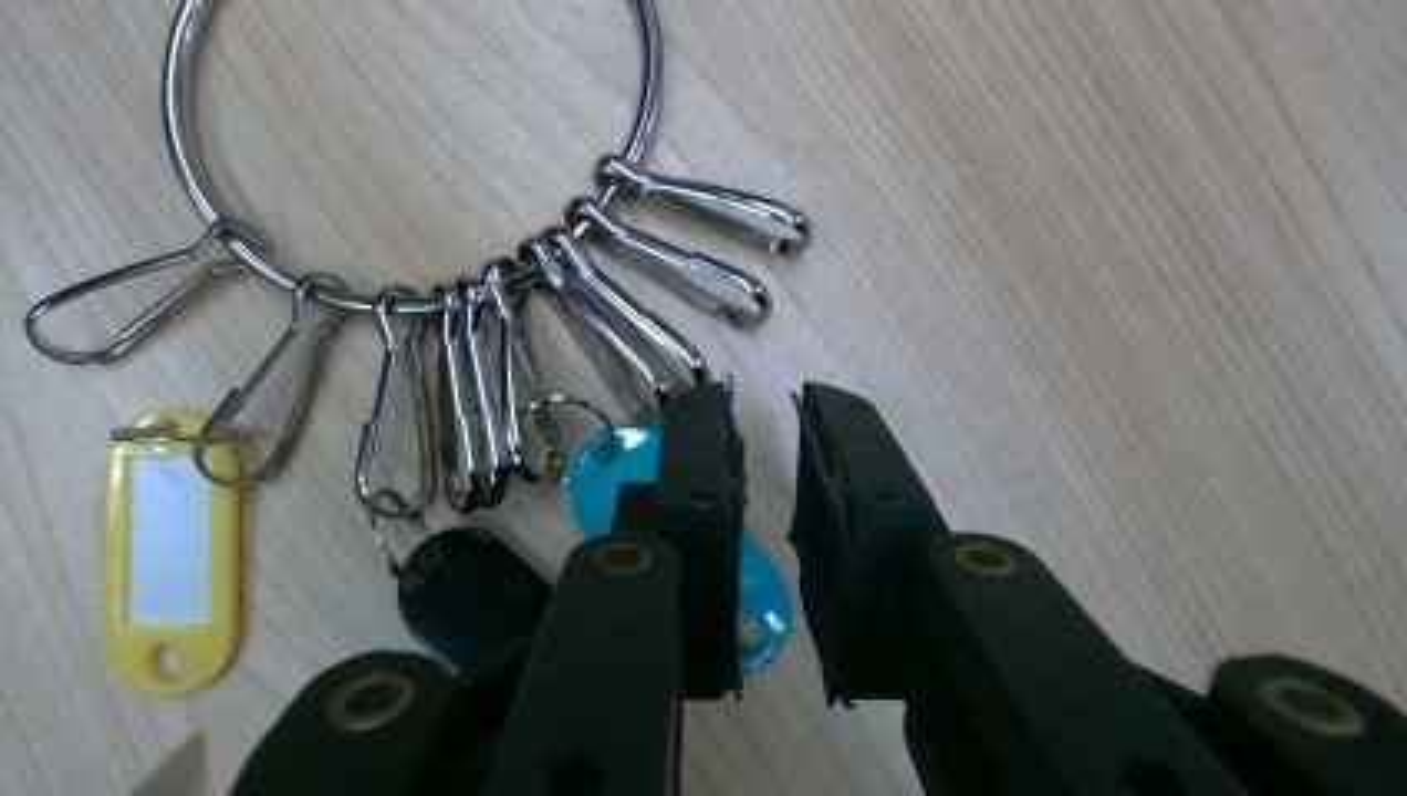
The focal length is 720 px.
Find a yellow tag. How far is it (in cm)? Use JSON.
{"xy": [174, 512], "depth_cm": 11.9}
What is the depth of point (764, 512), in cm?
12.8
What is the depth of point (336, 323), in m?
0.125
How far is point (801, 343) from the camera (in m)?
0.130
